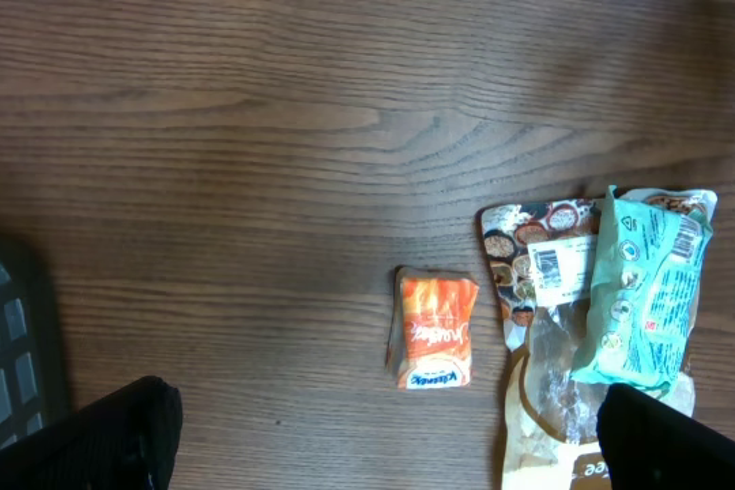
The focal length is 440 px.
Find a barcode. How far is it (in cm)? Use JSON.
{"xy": [688, 240], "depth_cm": 27.0}
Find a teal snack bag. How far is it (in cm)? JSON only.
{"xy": [654, 236], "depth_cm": 26.2}
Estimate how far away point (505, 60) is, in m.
0.286
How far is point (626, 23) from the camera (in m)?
0.287
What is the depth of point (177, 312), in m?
0.295
